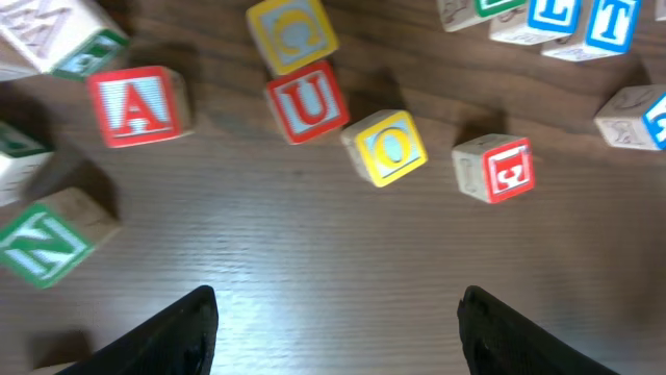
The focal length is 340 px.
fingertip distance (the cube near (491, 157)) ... 5.1 in
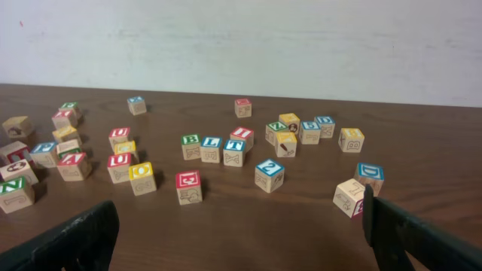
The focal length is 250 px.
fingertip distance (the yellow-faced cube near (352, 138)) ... 14.2 in
